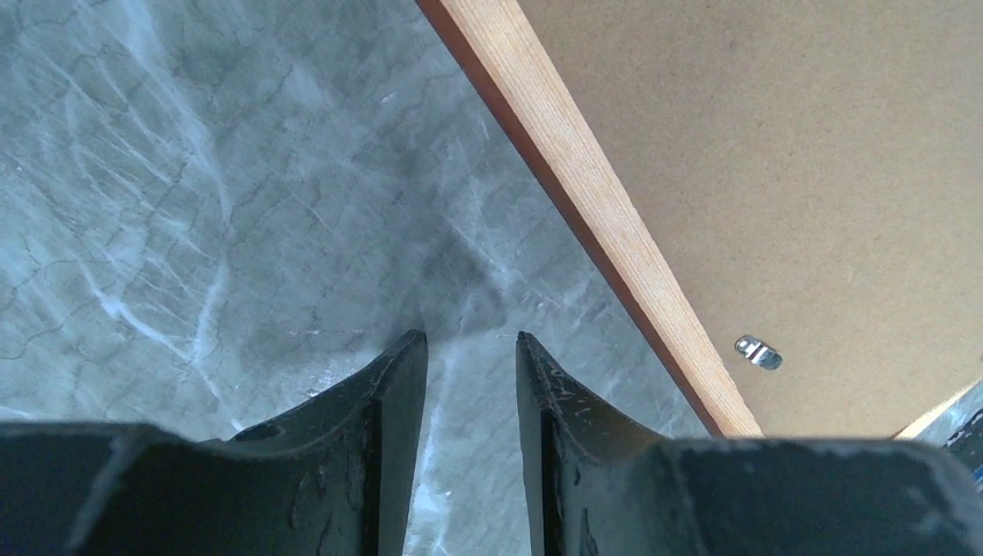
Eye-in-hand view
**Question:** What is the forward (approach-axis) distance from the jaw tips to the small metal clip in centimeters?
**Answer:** 2.2cm

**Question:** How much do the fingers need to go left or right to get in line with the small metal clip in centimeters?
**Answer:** 10.7cm right

